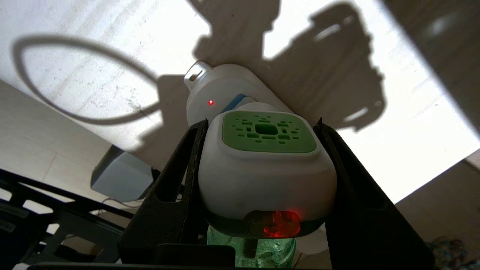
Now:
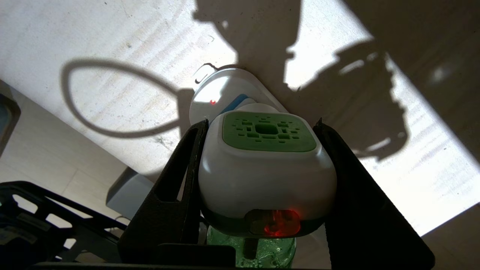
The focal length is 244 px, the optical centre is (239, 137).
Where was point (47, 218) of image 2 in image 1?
[24, 205]
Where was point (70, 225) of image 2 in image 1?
[51, 211]
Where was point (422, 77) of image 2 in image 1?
[416, 29]
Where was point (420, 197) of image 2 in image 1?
[410, 156]
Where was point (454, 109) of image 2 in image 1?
[448, 61]
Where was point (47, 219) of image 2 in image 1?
[24, 205]
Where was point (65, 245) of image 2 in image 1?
[48, 231]
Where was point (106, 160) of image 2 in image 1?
[86, 142]
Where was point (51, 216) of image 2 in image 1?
[28, 202]
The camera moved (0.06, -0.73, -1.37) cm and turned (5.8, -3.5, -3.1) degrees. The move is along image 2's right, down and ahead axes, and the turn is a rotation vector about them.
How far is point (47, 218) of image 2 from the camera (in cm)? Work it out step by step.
In image 1: (24, 205)
Lens distortion: small
Corrected for the turn = (24, 205) rotated by (-5.8, 3.5, 3.1) degrees = (39, 217)
Disparity in x = 39 − 47 = -8 px, too small to triangulate
Depth ≈ 35.4 cm
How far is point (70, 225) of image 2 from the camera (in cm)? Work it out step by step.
In image 1: (51, 211)
Lens distortion: small
Corrected for the turn = (51, 211) rotated by (-5.8, 3.5, 3.1) degrees = (64, 225)
Disparity in x = 64 − 70 = -6 px, too small to triangulate
Depth ≈ 35.4 cm
